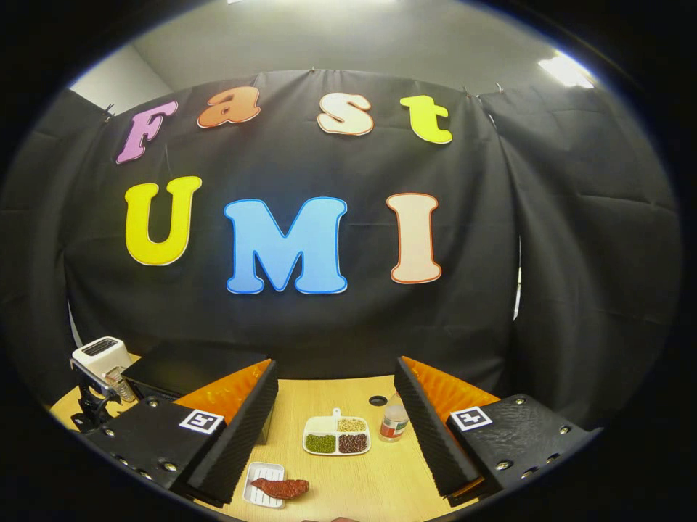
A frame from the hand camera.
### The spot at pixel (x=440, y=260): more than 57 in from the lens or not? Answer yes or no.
No

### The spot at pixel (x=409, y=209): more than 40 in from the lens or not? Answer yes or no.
No

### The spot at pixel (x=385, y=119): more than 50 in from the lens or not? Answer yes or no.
No

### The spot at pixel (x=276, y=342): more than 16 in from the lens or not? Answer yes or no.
Yes

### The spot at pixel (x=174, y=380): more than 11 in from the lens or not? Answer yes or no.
Yes

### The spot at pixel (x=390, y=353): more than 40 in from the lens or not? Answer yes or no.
No

